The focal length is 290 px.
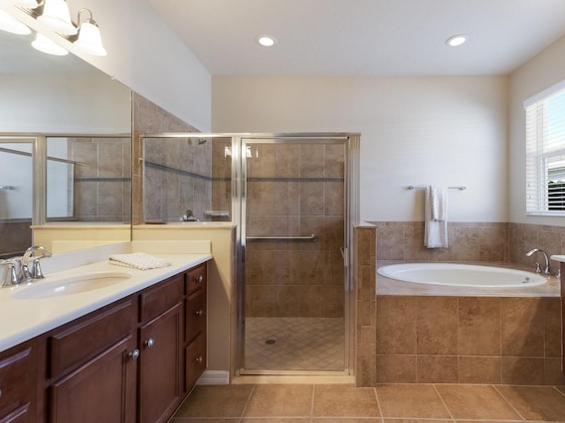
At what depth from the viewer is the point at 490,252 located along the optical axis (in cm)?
292

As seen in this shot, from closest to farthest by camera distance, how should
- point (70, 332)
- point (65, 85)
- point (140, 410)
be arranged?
point (70, 332) < point (140, 410) < point (65, 85)

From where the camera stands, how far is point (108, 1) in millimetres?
1729

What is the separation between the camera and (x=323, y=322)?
2494 mm

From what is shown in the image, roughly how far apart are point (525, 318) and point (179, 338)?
7.13 feet

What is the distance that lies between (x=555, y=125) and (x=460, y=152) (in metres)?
0.76

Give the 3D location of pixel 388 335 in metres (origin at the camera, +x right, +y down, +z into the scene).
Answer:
(0.72, 0.83, 1.88)

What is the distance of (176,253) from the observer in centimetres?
196

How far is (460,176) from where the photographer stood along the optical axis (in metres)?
2.94

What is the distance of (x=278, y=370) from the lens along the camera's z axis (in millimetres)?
2039

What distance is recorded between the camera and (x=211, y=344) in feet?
6.46

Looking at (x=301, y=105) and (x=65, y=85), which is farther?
(x=301, y=105)

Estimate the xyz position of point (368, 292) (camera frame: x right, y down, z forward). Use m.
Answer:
(0.57, 0.53, 1.84)

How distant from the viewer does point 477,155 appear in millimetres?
2930

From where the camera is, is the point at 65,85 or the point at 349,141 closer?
the point at 65,85

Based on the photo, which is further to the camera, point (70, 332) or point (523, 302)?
point (523, 302)

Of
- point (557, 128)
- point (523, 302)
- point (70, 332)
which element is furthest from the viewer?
point (557, 128)

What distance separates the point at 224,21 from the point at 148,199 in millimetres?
1464

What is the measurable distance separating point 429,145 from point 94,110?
2.93 meters

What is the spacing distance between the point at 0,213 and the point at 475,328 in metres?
2.60

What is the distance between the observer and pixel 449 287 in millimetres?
2026

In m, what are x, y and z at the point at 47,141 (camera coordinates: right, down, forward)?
(-1.07, -0.32, 1.36)

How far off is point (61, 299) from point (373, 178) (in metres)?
2.75
